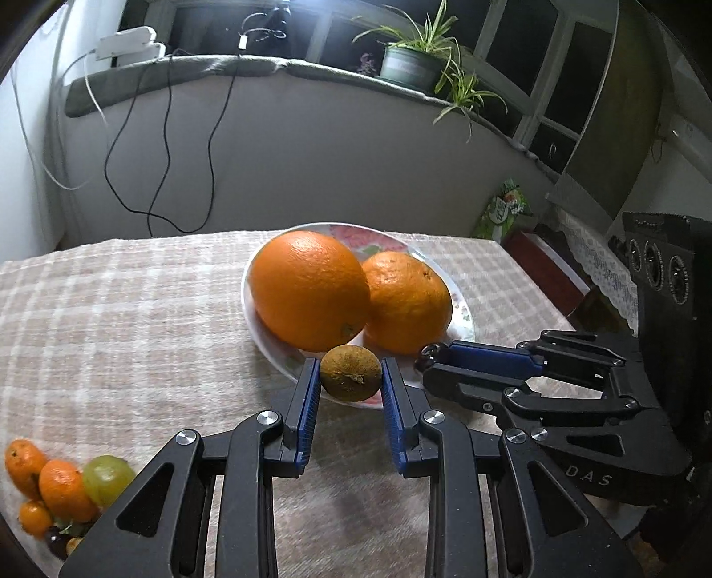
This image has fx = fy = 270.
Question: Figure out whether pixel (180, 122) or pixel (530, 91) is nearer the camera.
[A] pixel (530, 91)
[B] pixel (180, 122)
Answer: B

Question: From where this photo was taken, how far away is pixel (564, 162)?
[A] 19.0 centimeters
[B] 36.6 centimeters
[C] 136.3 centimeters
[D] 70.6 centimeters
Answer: C

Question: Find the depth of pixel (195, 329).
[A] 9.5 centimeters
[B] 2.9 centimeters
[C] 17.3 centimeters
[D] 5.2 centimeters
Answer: C

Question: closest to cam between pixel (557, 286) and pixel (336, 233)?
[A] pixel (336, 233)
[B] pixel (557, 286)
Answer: A

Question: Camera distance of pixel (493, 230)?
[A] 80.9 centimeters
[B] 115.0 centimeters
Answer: A

